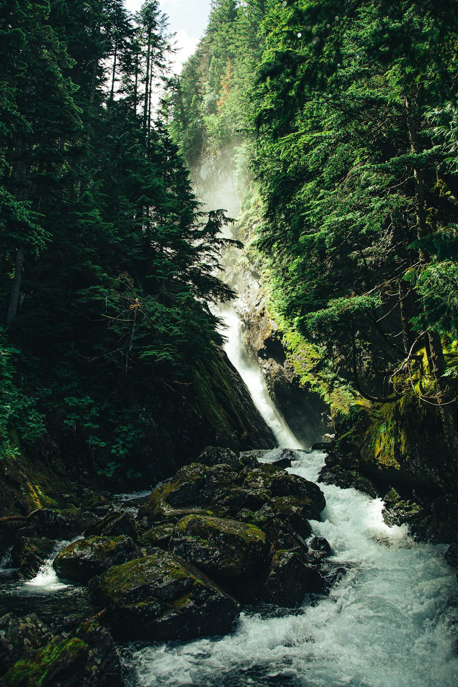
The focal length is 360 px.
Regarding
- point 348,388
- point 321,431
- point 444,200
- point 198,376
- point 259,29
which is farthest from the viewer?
point 259,29

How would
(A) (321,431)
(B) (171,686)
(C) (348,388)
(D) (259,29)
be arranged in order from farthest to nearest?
1. (D) (259,29)
2. (A) (321,431)
3. (C) (348,388)
4. (B) (171,686)

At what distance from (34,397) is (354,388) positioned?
33.8 feet

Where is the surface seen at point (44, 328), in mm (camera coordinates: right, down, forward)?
(-6259, -522, 12280)

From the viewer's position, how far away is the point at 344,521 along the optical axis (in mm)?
10116

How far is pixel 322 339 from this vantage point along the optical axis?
974 centimetres

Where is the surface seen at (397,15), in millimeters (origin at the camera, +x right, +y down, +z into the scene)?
(1735, -3383, 3530)

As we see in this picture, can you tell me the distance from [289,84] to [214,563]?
7.51 meters

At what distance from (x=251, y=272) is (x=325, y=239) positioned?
22.5 metres

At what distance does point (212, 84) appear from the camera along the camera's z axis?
4088 centimetres

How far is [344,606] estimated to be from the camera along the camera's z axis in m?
6.69

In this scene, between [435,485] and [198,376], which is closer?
[435,485]

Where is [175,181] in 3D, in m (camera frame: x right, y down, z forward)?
(-2.73, -8.41, 18.23)

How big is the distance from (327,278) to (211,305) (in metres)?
26.1

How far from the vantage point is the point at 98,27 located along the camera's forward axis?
822 inches

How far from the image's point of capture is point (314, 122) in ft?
29.8

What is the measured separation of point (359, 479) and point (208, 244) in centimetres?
1102

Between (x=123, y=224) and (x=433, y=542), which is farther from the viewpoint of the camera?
(x=123, y=224)

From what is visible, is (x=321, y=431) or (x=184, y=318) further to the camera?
(x=321, y=431)

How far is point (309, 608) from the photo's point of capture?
6618 mm

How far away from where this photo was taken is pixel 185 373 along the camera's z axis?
14.5 metres

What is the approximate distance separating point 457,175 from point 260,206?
12160mm

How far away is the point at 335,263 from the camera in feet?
35.1
